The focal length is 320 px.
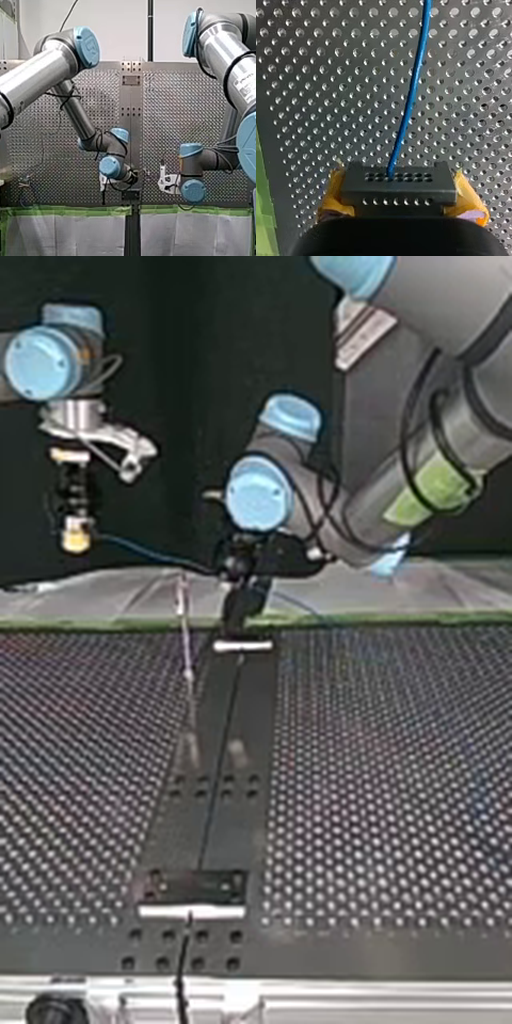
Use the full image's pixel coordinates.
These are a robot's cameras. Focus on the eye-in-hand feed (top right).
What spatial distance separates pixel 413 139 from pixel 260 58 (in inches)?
7.79

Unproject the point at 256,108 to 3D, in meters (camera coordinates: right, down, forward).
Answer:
(-0.156, -0.024, 0.401)

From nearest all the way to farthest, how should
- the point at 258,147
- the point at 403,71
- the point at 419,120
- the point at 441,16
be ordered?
the point at 441,16 → the point at 403,71 → the point at 419,120 → the point at 258,147

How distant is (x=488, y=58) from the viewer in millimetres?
331

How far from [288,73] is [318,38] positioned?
2.25 inches

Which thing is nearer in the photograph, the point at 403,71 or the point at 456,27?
the point at 456,27

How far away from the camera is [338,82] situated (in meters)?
0.37

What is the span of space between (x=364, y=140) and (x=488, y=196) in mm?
180

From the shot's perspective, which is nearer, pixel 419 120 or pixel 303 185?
pixel 419 120

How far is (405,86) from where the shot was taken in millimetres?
359

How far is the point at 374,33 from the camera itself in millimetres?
338

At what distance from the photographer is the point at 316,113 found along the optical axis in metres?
0.39

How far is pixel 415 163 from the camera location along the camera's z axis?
1.343ft

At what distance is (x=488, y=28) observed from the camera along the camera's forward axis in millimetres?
318

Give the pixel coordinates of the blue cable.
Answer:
(411, 91)

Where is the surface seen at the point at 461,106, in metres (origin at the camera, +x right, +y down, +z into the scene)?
(0.088, -0.025, 0.362)

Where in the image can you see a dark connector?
[398,185]

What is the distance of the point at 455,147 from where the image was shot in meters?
0.39
